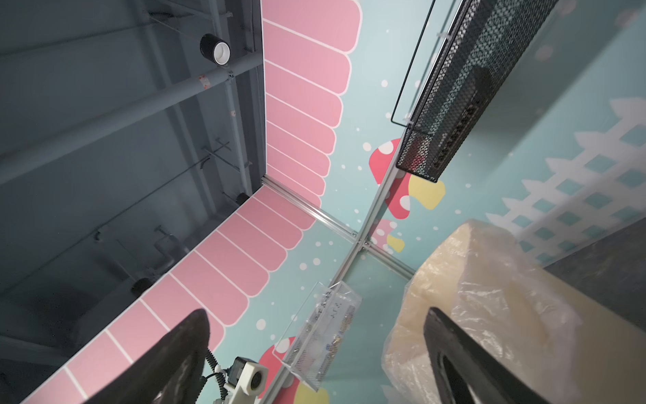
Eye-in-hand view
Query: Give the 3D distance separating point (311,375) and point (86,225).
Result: 290.2 cm
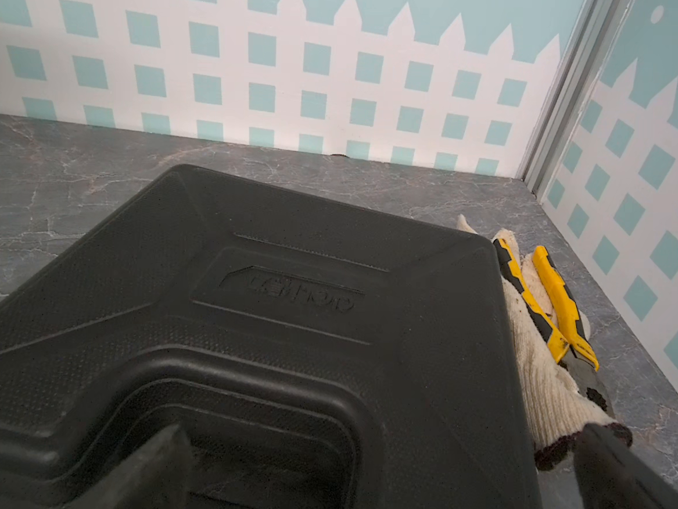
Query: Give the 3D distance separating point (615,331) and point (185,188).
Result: 33.5 cm
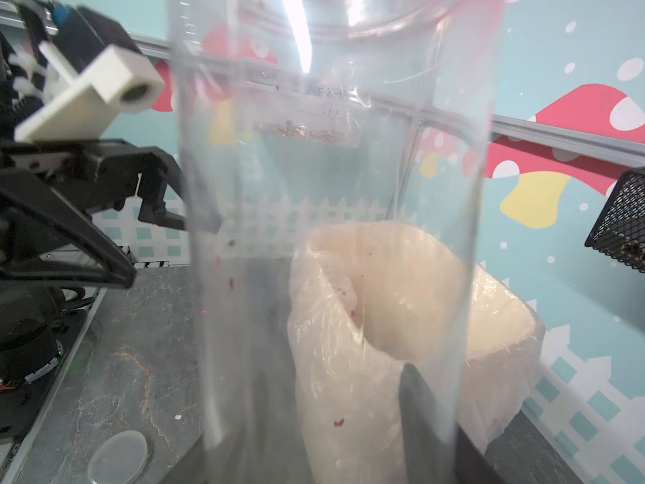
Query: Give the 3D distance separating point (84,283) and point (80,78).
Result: 11.5 cm
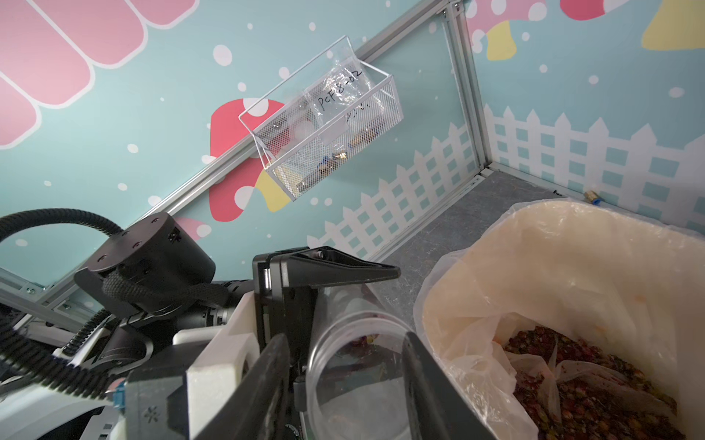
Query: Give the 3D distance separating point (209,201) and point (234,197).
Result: 5.2 cm
